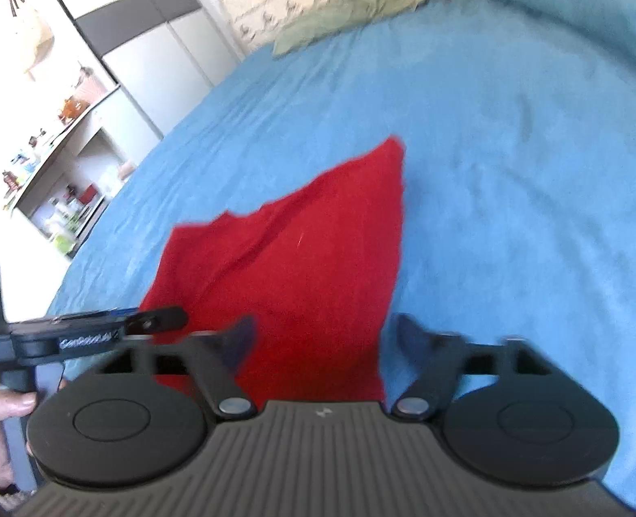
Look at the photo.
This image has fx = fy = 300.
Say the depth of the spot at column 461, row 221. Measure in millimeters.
188 mm

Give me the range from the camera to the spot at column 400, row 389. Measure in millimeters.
127 mm

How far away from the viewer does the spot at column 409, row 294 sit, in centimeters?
18 cm

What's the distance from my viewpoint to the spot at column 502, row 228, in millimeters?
168 mm

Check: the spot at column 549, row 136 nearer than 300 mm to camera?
yes

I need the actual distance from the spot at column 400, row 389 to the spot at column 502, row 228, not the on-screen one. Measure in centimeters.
12 cm

